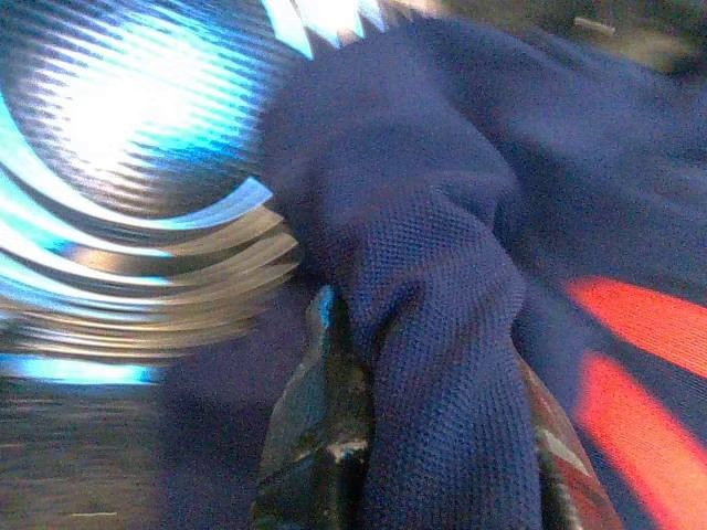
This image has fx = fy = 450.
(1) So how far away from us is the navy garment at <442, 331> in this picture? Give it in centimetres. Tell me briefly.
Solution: The navy garment at <442, 331> sits about 5.8 cm away.
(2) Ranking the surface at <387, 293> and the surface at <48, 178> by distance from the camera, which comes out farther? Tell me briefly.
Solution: My answer is the surface at <48, 178>.
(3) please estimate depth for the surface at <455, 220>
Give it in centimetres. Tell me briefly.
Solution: Close to 6.8 cm.
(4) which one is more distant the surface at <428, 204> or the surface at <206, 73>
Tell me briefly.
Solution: The surface at <206, 73> is deeper.
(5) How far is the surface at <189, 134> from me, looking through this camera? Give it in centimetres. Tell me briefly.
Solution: The surface at <189, 134> sits about 48.9 cm away.
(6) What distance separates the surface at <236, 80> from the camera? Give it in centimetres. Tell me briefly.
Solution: 48.4 cm.
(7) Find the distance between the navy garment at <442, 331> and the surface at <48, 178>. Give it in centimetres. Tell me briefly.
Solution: 54.1 cm or so.
